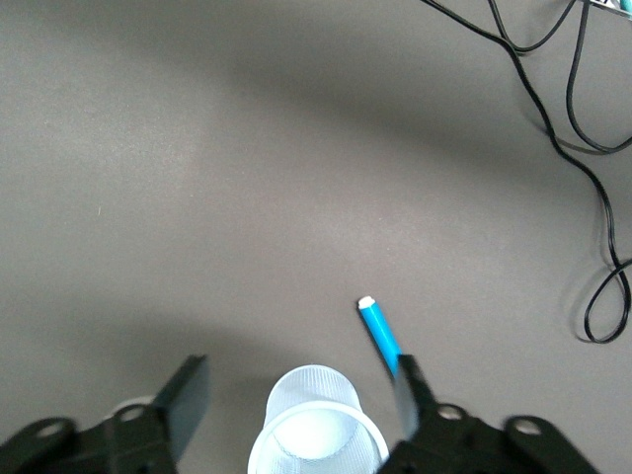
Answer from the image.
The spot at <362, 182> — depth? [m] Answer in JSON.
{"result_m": 0.354}

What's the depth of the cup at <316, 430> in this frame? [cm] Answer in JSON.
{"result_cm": 31.0}

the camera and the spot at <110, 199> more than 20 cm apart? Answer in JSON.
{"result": true}

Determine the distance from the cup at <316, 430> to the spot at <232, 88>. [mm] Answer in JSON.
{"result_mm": 310}

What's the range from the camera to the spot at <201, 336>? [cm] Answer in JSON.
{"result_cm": 33.5}

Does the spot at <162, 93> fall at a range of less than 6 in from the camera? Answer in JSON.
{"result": false}

